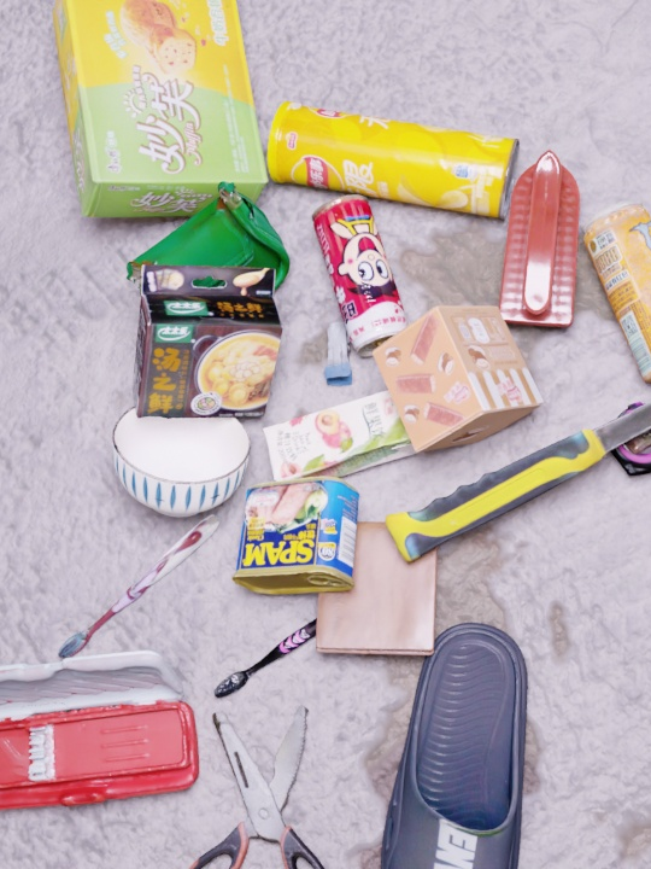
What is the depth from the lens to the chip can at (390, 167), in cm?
97.3
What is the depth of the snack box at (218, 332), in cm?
92.9
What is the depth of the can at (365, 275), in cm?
96.9
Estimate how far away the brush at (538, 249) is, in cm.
93.9
